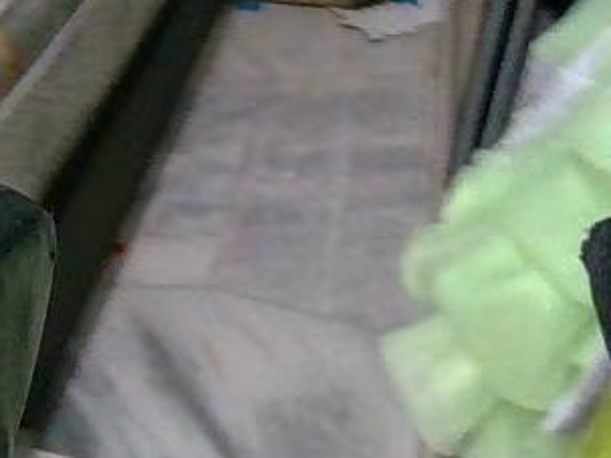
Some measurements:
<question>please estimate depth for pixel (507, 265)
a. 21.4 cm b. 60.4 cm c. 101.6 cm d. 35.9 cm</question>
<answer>b</answer>
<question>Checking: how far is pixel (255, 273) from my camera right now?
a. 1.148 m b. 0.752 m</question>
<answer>a</answer>
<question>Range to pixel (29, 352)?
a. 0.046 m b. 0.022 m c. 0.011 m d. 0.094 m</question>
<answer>d</answer>
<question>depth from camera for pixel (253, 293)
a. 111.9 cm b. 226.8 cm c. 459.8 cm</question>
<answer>a</answer>
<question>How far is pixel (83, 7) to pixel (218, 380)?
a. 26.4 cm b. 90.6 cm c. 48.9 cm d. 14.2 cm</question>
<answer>c</answer>
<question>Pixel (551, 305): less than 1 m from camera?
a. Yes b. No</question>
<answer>a</answer>
